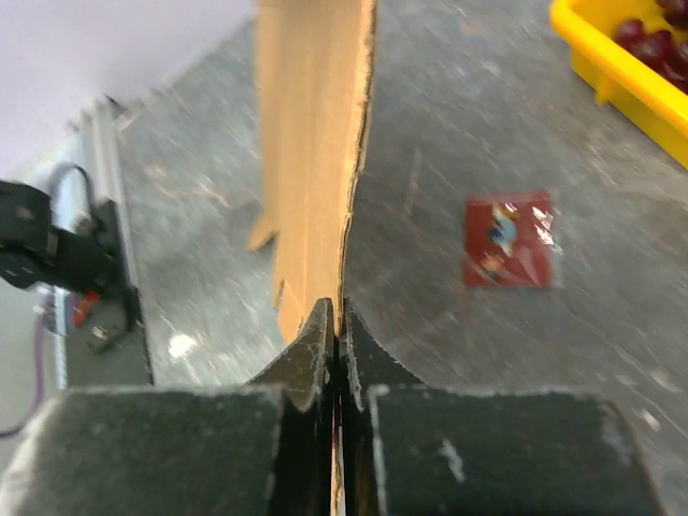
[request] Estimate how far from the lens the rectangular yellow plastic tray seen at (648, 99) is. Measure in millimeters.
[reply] Roughly 244 millimeters.
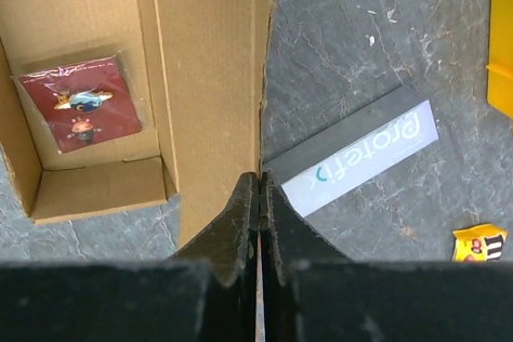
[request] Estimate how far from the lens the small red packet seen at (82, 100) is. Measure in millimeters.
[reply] Roughly 286 millimeters.
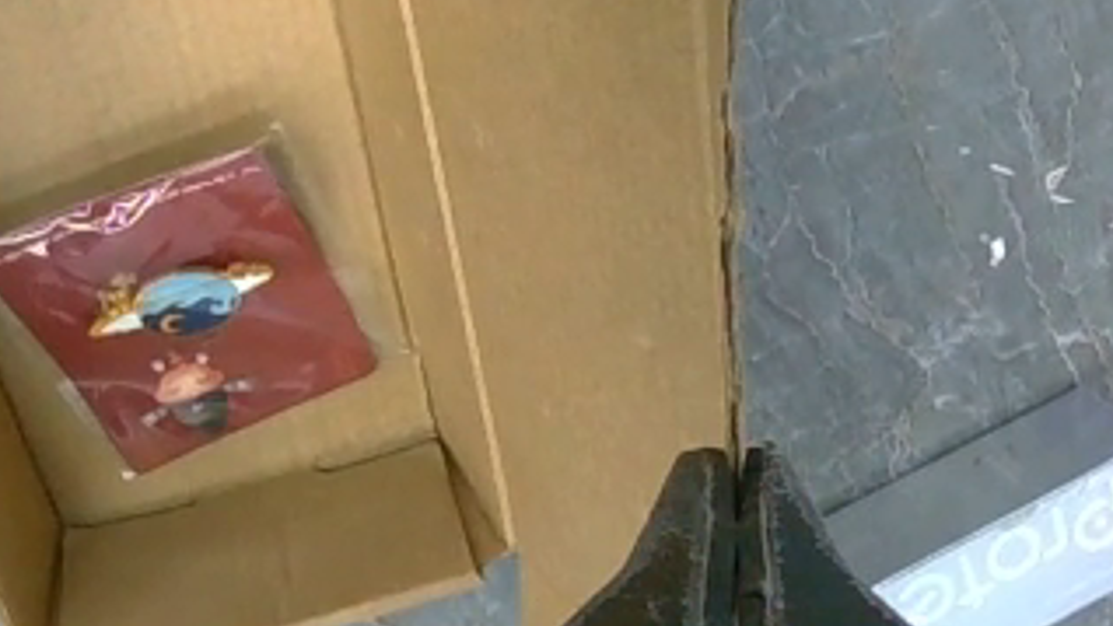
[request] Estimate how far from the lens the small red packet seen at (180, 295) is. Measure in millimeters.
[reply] Roughly 287 millimeters.
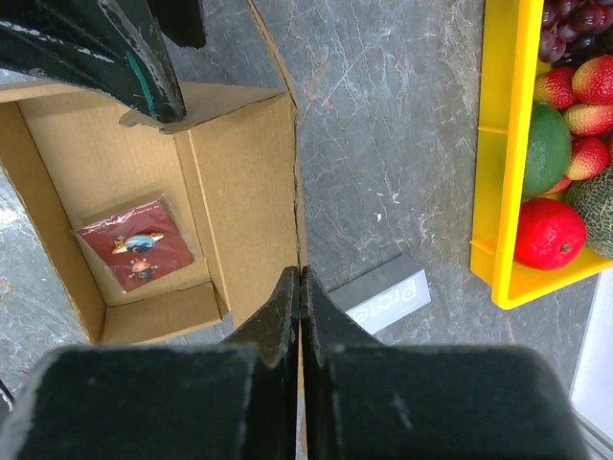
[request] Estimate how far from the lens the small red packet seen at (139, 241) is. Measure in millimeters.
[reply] Roughly 283 millimeters.
